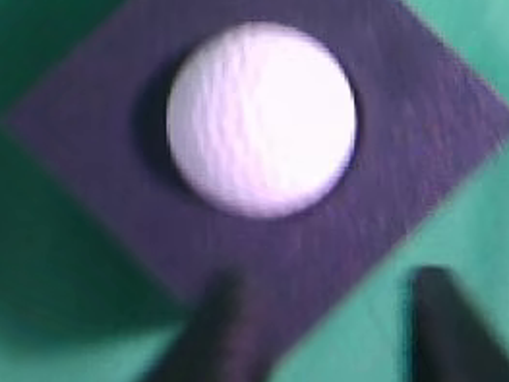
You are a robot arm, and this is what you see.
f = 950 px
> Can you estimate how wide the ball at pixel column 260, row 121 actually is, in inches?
1.6 inches
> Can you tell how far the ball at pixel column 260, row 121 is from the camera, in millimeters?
190 millimeters
